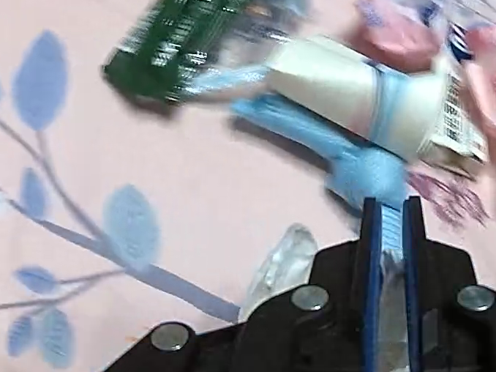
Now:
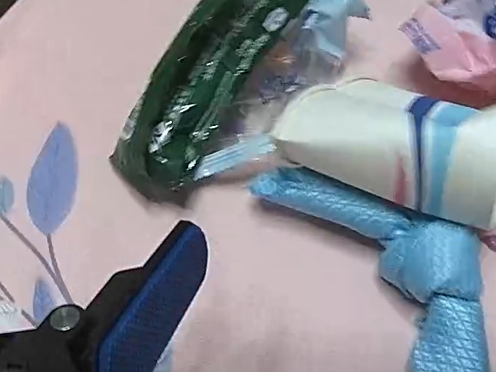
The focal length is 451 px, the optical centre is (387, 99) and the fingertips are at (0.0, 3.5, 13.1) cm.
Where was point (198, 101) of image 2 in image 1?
[196, 30]
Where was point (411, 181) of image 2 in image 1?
[369, 119]
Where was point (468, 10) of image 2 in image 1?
[411, 1]
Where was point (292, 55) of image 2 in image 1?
[265, 8]
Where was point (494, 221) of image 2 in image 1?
[413, 160]
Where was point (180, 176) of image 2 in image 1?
[173, 90]
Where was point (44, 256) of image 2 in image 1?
[35, 150]
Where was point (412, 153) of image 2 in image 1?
[375, 98]
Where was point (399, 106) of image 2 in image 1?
[365, 61]
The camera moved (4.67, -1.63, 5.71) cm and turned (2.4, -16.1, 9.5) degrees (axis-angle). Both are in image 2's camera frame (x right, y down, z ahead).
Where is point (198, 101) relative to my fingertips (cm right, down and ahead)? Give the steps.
Same point in image 1: (196, 30)
Lens distortion: noticeable, but triangulation still works here
Without the rotation = (196, 30) rotated by (-2.4, 16.1, -9.5) degrees = (326, 74)
Parallax in x = 326 - 198 = 128 px
Pixels from centre = 326 - 387 = -61 px
Depth = (focal length × move right - pixels from centre × move ahead) / parallax = (451 × 4.67 - (-61) × 5.71) / 128 = (2106.17 - (-348.31)) / 128 = 2454.48 / 128 = 19.2 cm
Right of the camera ≈ -8.6 cm
Down from the camera ≈ 0.1 cm
Offset = (right, down, depth) - fingertips = (-8.6, 0.1, 19.2) - (0.0, 3.5, 13.1) = (-8.6, -3.4, 6.1) cm
Between the fingers? no
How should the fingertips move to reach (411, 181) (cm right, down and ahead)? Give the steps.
Same point in image 1: (369, 119)
Lens distortion: small
Without the rotation = (369, 119) rotated by (-2.4, 16.1, -9.5) degrees = (503, 131)
Parallax in x = 503 - 411 = 92 px
Pixels from centre = 503 - 387 = 116 px
Depth = (focal length × move right - pixels from centre × move ahead) / parallax = (451 × 4.67 - 116 × 5.71) / 92 = (2106.17 - 662.36) / 92 = 1443.81 / 92 = 15.7 cm
Right of the camera = (x - centre x) × depth / focal length = (411 - 387) × 15.7 / 451 = 0.8 cm
Down from the camera = (y - centre y) × depth / focal length = (181 - 99) × 15.7 / 451 = 2.9 cm
Offset = (right, down, depth) - fingertips = (0.8, 2.9, 15.7) - (0.0, 3.5, 13.1) = (0.8, -0.6, 2.6) cm
Between the fingers? no
